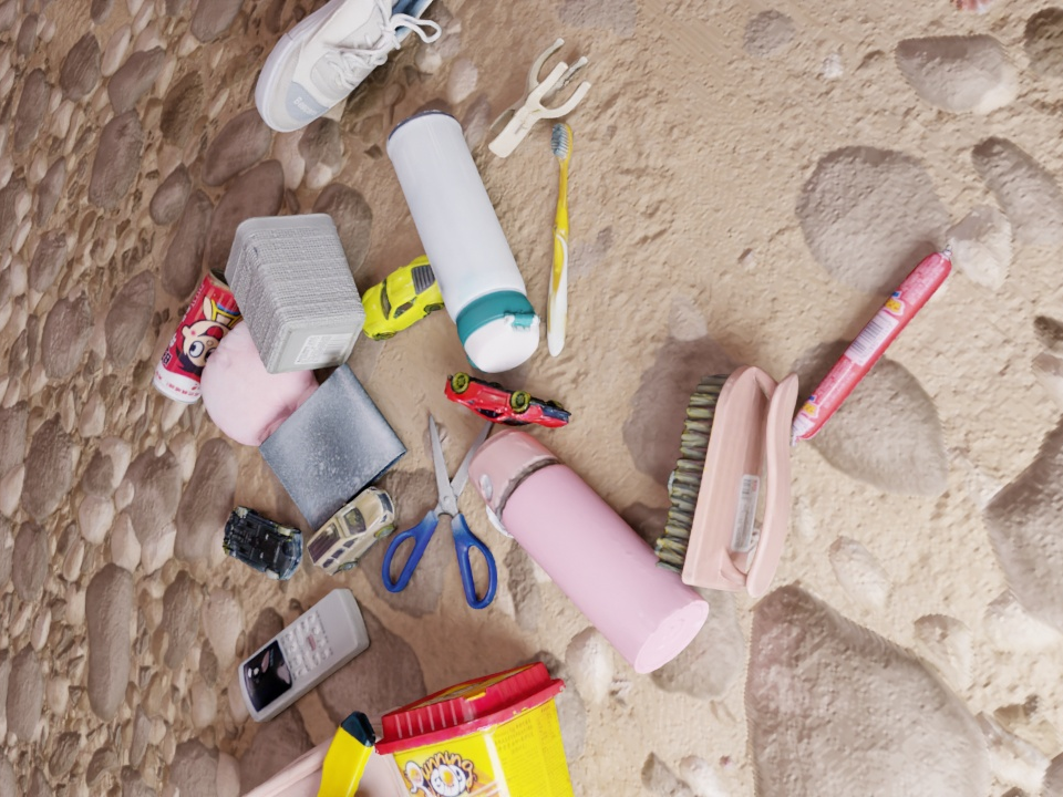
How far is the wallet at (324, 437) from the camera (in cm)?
88.6
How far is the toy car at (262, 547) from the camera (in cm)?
93.2
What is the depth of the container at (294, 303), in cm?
90.2
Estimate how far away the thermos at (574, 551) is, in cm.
71.8
